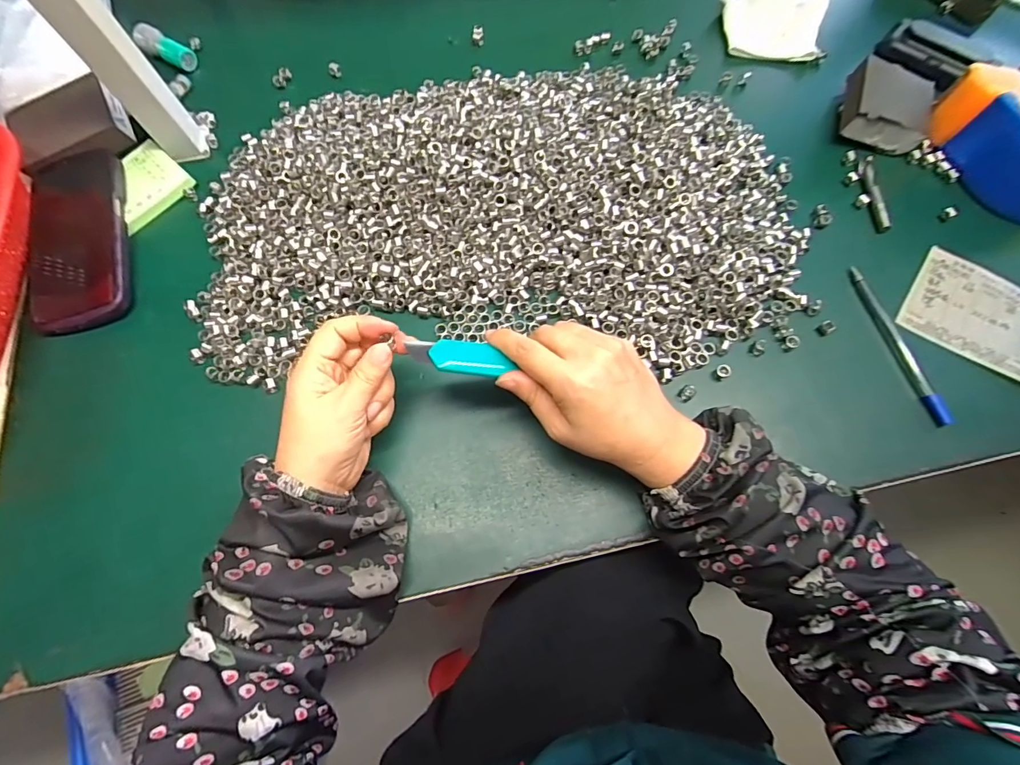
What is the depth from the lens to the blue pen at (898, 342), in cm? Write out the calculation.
Opposite edges: (848, 269), (947, 425)
Physical size across the line of sight ≈ 14.7 cm
Apparent size = √((947 − 848)² + (425 − 269)²) = 185 px
Focal length ≈ 450 px
Distance from the camera = focal length × physical size ÷ apparent size = 450 × 14.7 ÷ 185 = 35.8 cm
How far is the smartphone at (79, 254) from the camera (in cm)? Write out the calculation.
Opposite edges: (80, 152), (79, 332)
Physical size across the line of sight ≈ 15.6 cm
Apparent size = √((80 − 79)² + (332 − 152)²) = 180 px
Distance from the camera = focal length × physical size ÷ apparent size = 450 × 15.6 ÷ 180 = 39.0 cm
